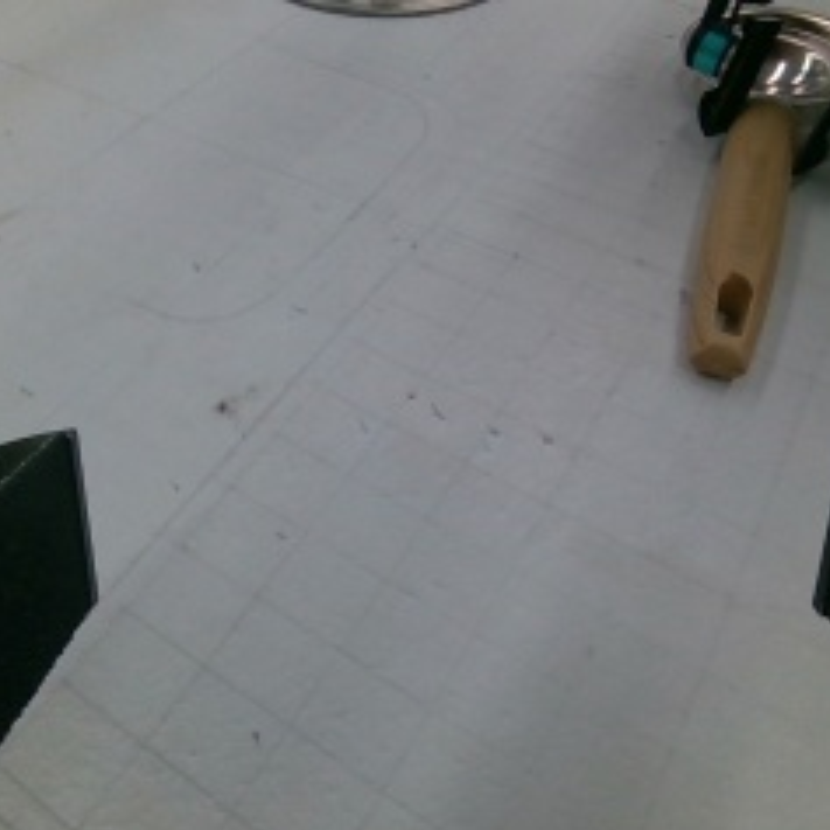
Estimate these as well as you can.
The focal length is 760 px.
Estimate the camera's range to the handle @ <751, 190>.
Maybe 9.6 inches.
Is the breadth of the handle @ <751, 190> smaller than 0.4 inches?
no
